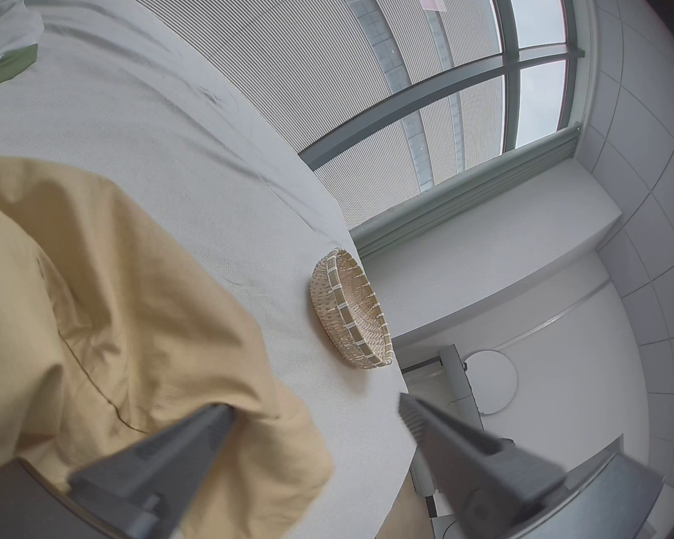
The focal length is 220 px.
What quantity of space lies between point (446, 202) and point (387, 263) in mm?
713

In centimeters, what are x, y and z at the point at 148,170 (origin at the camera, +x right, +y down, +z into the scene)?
(-21.3, -12.2, 18.4)

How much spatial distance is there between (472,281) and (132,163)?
197.4 centimetres

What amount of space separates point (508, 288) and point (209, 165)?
2.08m

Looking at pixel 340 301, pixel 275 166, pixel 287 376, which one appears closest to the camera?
pixel 287 376

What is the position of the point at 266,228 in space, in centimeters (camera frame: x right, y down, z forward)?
(-12.8, -7.8, 38.4)

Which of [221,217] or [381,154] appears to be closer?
[221,217]

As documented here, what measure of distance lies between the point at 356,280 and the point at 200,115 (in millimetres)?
533

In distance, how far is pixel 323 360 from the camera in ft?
1.11

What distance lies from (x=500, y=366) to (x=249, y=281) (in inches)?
101.49

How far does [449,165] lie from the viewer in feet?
4.90

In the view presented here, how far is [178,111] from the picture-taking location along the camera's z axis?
0.27m

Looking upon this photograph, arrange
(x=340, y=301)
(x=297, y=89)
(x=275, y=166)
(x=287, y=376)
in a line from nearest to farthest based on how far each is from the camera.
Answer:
(x=287, y=376) → (x=340, y=301) → (x=275, y=166) → (x=297, y=89)

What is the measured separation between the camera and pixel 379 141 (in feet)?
4.02

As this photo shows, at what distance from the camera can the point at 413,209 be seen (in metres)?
1.64

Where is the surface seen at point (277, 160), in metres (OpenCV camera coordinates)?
(-0.189, -0.363, 0.662)

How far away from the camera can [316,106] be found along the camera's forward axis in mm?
1035

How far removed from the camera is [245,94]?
2.745 ft

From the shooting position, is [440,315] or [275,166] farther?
[440,315]

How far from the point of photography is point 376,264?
1966 mm

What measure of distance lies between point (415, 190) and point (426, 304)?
907mm

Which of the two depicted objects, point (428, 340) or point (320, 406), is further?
point (428, 340)

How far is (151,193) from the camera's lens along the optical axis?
179 mm
